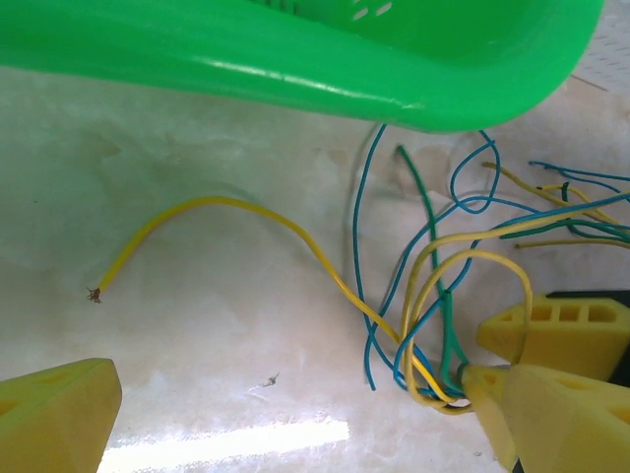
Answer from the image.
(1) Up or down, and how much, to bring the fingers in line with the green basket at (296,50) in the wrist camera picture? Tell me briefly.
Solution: Target offset 0.072 meters up.
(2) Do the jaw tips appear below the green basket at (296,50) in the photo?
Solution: Yes.
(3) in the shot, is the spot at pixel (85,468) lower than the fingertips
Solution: Yes.
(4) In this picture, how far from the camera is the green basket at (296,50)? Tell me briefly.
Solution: About 0.059 meters.
